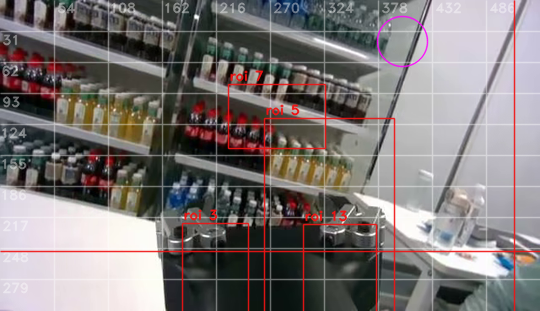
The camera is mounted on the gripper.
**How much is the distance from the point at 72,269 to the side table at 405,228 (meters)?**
About 0.92 m

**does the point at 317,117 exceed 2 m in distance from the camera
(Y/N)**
N

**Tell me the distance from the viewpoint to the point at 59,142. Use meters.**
About 1.40 m

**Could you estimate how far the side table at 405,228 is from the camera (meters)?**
About 0.94 m

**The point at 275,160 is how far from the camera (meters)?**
About 1.37 m

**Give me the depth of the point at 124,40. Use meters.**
About 1.21 m

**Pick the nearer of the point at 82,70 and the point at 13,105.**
The point at 13,105

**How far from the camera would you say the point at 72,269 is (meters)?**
About 0.36 m

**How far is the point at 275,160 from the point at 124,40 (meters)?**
About 0.85 m

